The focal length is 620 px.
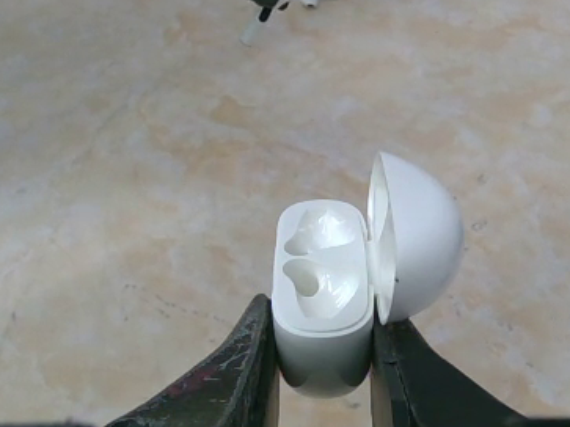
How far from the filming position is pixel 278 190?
380 millimetres

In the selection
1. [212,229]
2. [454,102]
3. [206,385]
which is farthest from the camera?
[454,102]

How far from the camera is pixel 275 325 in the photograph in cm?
12.1

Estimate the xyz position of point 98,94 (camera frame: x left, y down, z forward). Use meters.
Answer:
(0.133, -0.085, 0.460)

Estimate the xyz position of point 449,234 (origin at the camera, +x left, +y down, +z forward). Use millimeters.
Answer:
(-32, 4, 118)

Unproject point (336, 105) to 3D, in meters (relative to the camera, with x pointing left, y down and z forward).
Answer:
(-0.037, -0.075, 0.429)

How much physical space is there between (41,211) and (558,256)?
304 mm

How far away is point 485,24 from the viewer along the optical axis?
48.0 centimetres

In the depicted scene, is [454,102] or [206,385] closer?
[206,385]

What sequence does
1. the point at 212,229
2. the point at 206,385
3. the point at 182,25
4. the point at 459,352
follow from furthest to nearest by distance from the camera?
the point at 182,25
the point at 212,229
the point at 459,352
the point at 206,385

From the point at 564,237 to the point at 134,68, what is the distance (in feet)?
1.083

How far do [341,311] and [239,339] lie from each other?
0.065ft

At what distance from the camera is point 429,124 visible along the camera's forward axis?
40.7 centimetres

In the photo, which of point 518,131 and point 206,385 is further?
point 518,131

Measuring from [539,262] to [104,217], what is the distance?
25.3 cm

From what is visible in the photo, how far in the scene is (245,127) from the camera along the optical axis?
1.383 feet

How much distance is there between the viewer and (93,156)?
416 mm

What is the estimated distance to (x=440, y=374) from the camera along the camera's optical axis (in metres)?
0.093

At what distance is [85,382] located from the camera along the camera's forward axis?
1.008 ft

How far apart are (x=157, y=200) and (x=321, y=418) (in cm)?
17.2

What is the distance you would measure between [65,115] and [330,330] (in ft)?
1.250

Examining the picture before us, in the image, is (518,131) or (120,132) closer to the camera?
(518,131)

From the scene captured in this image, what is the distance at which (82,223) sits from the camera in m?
0.377
